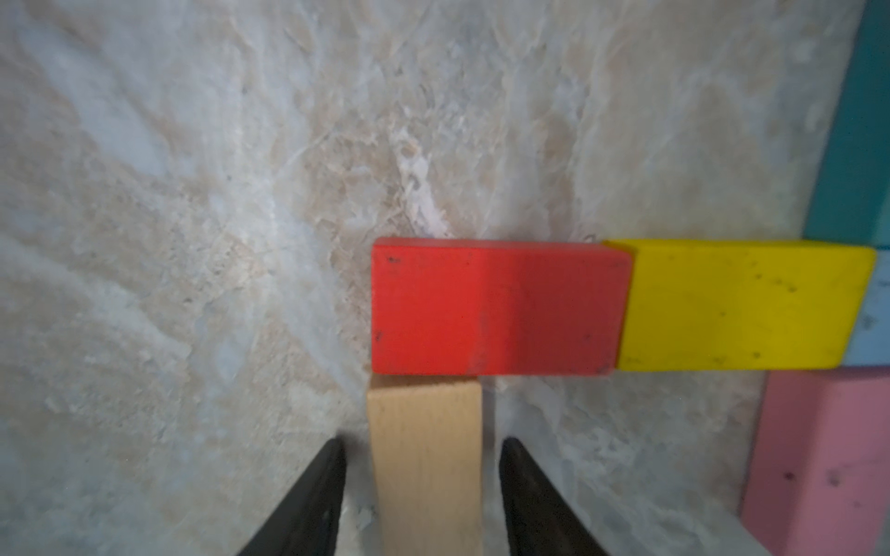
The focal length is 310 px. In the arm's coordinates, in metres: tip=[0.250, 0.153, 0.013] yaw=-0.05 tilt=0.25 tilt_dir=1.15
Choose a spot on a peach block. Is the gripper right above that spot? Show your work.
Peach block: pixel (423, 433)
Where the gripper would land: (427, 455)
Gap right in the picture ~ -0.002 m
Gap up in the picture ~ 0.017 m
Picture right, in the arm's axes = (cos(yaw), sin(yaw)) = (cos(-0.05), sin(-0.05)) = (0.999, -0.050)
Picture up, in the arm's axes = (-sin(yaw), cos(yaw)) = (0.050, 0.999)
Move = gap right * picture right + gap up * picture up = -0.002 * (0.999, -0.050) + 0.017 * (0.050, 0.999) = (-0.001, 0.017) m
Target = tip + move = (0.250, 0.153) + (-0.001, 0.017) = (0.249, 0.170) m
Length of the move = sqrt((-0.001)**2 + 0.017**2) = 0.017 m
Lined up (within 0.02 m)? 0.017 < 0.02, so yes
